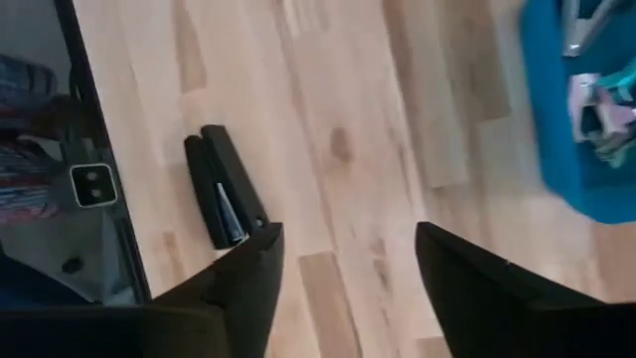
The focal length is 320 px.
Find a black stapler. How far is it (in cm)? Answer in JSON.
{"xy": [233, 212], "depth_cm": 30.8}
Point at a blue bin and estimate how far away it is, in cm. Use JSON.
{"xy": [594, 187], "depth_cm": 27.0}
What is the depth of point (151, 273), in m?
0.366
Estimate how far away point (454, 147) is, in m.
0.291
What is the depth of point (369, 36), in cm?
29.6
